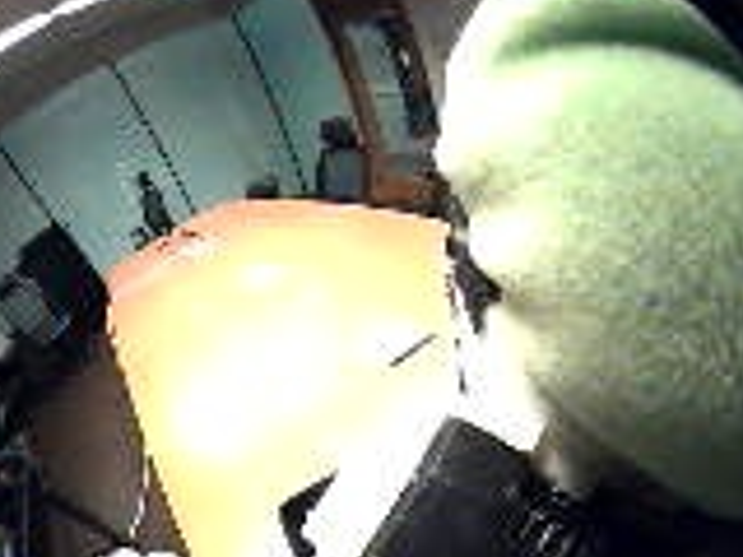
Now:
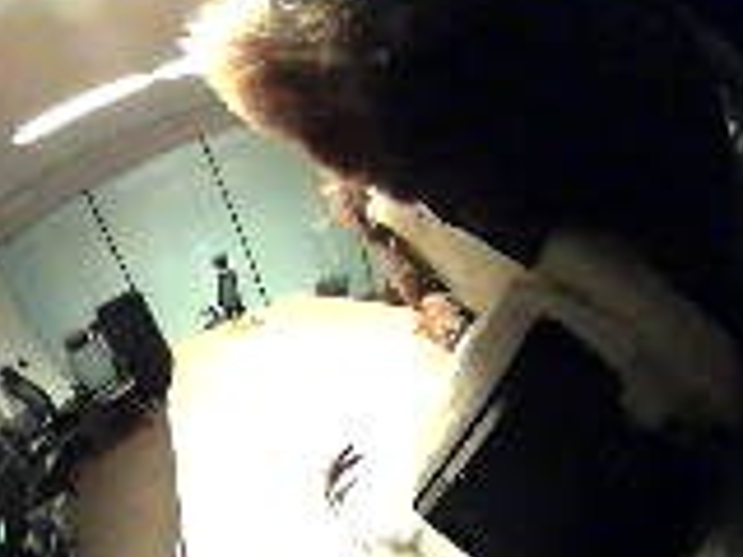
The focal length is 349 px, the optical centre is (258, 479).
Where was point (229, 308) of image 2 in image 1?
[158, 225]
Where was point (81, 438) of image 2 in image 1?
[28, 383]
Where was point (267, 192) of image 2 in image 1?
[184, 101]
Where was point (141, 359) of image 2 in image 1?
[73, 292]
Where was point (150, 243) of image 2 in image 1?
[67, 175]
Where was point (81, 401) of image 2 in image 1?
[20, 348]
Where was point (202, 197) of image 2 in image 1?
[115, 119]
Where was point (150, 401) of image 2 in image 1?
[91, 334]
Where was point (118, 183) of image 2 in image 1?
[26, 123]
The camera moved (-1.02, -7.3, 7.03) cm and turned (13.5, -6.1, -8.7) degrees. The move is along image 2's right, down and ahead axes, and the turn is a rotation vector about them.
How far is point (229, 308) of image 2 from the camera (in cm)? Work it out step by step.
In image 1: (158, 225)
Lens distortion: too large to triangulate
Depth by eye ≈ 438.2 cm
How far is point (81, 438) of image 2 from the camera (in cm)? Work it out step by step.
In image 1: (28, 383)
Lens distortion: too large to triangulate
Depth by eye ≈ 385.1 cm
